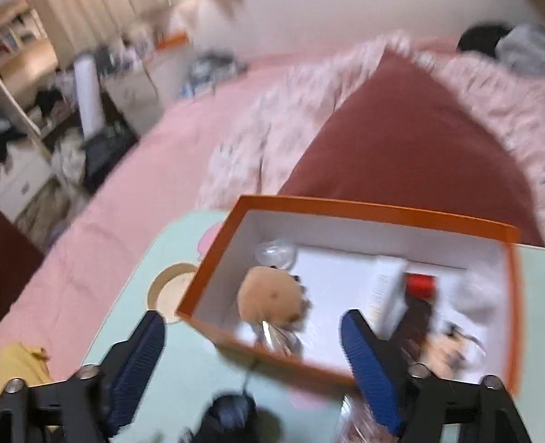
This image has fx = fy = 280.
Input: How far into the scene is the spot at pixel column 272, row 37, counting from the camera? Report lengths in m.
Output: Depth: 1.249 m.
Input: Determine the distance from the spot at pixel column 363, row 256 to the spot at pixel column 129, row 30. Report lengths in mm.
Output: I'd say 1985 mm.
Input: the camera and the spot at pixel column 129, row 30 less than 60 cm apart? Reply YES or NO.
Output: NO
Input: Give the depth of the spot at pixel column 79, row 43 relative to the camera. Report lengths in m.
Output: Maybe 1.398 m.
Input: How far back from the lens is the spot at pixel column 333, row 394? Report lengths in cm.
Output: Approximately 18.7 cm.
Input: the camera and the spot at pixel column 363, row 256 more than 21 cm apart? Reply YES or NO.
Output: YES
